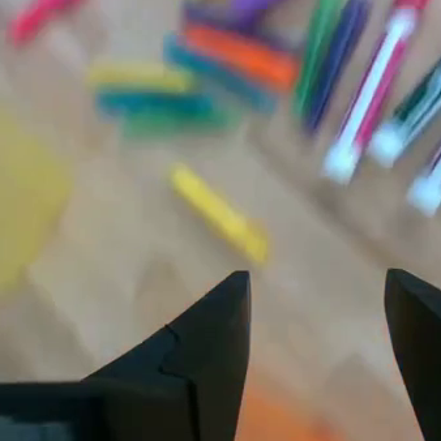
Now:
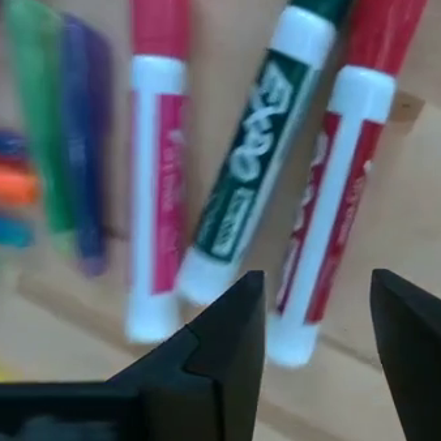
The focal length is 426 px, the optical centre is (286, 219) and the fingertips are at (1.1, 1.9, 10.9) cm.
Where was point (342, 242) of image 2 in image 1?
out of view
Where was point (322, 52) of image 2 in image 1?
out of view
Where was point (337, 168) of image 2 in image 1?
out of view
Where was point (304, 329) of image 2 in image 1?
out of view
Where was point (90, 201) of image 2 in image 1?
[328, 89]
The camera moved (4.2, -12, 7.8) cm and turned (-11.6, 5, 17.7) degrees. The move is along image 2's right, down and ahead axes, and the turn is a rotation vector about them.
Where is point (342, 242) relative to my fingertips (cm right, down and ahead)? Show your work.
Same point in image 1: out of view, so can't triangulate
Estimated depth: about 13.7 cm
Right of the camera = (x - centre x) * depth / focal length = (342 - 286) * 13.7 / 426 = 1.8 cm
Down from the camera = (y - centre y) * depth / focal length = (242 - 219) * 13.7 / 426 = 0.7 cm
Offset = (right, down, depth) - fingertips = (1.8, 0.7, 13.7) - (1.1, 1.9, 10.9) = (0.7, -1.2, 2.8) cm
Between the fingers? no
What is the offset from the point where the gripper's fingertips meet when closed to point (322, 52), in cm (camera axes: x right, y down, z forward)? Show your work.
Same point in image 1: out of view, so can't triangulate
Estimated depth: about 12.3 cm
Right of the camera = (x - centre x) * depth / focal length = (322 - 286) * 12.3 / 426 = 1.0 cm
Down from the camera = (y - centre y) * depth / focal length = (52 - 219) * 12.3 / 426 = -4.8 cm
Offset = (right, down, depth) - fingertips = (1.0, -4.8, 12.3) - (1.1, 1.9, 10.9) = (-0.1, -6.7, 1.4) cm
Between the fingers? no
